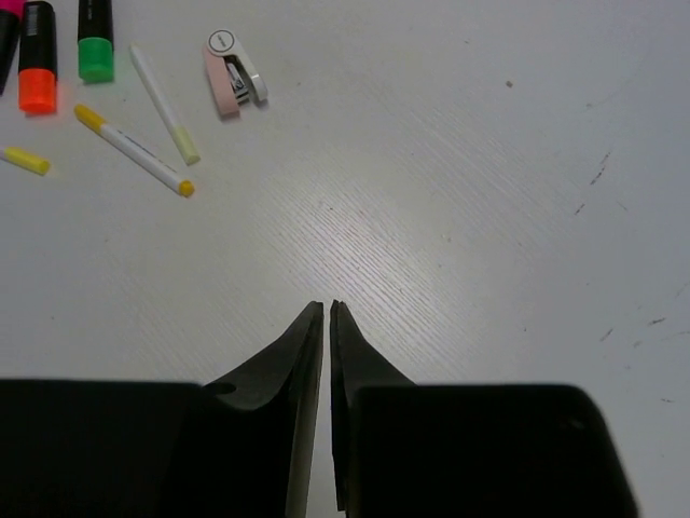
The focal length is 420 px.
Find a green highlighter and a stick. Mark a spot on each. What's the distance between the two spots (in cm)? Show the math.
Green highlighter: pixel (95, 32), depth ≈ 35.6 cm
Stick: pixel (134, 149), depth ≈ 34.1 cm
Difference across the image ≈ 11.2 cm
Depth difference = 35.6 - 34.1 = 1.5 cm
Total distance = sqrt(difference across the image^2 + depth difference^2) = sqrt(11.2^2 + 1.5^2) = 11.3 cm
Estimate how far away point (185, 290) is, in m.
0.326
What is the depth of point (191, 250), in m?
0.333
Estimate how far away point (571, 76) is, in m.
0.380
